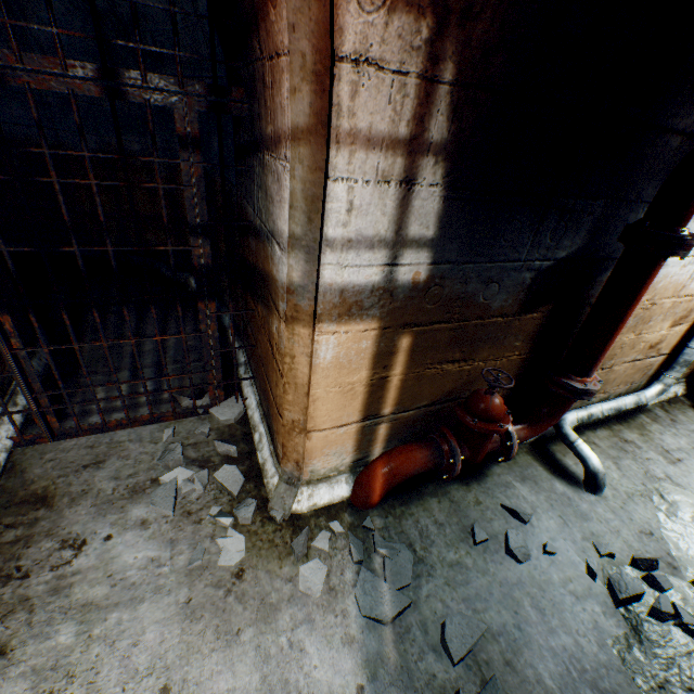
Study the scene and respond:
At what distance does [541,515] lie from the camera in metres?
2.40

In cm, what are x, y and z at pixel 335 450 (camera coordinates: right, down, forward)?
(-7, 64, 214)

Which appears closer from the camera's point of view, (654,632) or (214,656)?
(214,656)

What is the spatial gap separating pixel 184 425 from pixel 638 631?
3.07 m

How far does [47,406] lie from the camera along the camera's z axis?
2.30m

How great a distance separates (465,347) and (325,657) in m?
1.73

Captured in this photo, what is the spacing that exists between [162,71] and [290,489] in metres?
4.14

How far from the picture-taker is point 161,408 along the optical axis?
9.18 feet

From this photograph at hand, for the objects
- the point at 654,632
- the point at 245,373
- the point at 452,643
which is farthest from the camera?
the point at 245,373

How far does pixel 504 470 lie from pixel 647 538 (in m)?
0.95

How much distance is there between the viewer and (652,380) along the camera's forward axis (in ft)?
11.3

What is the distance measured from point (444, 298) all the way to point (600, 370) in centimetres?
207

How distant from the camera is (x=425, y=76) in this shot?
117 cm

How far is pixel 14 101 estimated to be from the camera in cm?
409

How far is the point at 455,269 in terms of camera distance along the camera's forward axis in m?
1.71

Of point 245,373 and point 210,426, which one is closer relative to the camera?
point 210,426

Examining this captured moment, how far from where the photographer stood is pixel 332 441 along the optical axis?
6.84ft

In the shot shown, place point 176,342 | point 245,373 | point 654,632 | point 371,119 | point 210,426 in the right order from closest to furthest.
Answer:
1. point 371,119
2. point 654,632
3. point 210,426
4. point 245,373
5. point 176,342

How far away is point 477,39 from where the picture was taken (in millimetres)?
1146

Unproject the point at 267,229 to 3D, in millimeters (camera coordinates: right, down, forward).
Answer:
(-405, -597, 1762)

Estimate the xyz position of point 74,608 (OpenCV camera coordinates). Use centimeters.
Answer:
(-131, 126, 167)

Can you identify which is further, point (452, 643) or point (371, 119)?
point (452, 643)

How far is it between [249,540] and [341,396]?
102 cm
